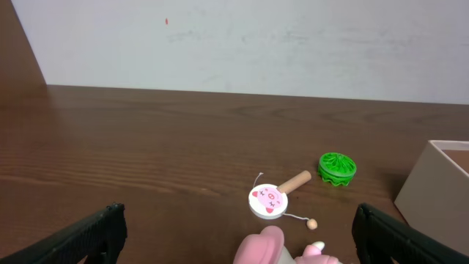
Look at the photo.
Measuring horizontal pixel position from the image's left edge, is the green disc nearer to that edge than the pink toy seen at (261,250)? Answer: No
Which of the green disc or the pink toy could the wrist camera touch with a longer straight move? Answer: The green disc
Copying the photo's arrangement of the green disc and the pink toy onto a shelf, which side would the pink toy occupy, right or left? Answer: Left
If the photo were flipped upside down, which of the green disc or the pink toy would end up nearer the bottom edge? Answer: The green disc
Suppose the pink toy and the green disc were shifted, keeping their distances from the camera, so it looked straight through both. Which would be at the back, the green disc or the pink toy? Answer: The green disc
